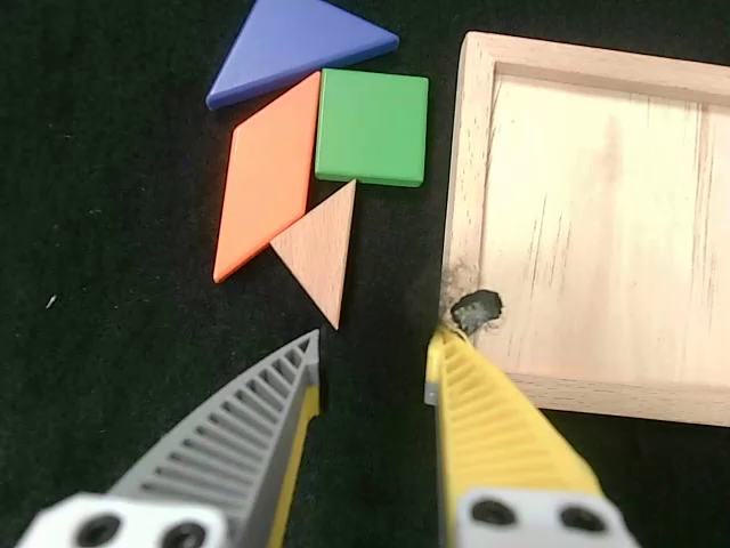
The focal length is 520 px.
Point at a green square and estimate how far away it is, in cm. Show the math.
Pixel: (373, 127)
Endpoints: (368, 183), (377, 73)
Span in pixels = √((377 − 368)² + (183 − 73)²) = 110 px
Actual span ≈ 3.5 cm
Depth = focal length × actual span ÷ span in pixels = 520 × 3.5 ÷ 110 = 16.5 cm
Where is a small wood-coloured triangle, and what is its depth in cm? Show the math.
Pixel: (322, 244)
Endpoints: (270, 245), (347, 255)
Span in pixels = √((347 − 270)² + (255 − 245)²) = 78 px
Actual span ≈ 2.4 cm
Depth = focal length × actual span ÷ span in pixels = 520 × 2.4 ÷ 78 = 16.0 cm
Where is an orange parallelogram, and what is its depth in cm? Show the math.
Pixel: (268, 176)
Endpoints: (227, 171), (311, 182)
Span in pixels = √((311 − 227)² + (182 − 171)²) = 85 px
Actual span ≈ 2.6 cm
Depth = focal length × actual span ÷ span in pixels = 520 × 2.6 ÷ 85 = 15.9 cm
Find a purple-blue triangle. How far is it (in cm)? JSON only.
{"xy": [291, 47], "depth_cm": 16.8}
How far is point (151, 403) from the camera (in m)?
0.162
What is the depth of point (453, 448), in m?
0.093
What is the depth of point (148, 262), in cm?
16.6
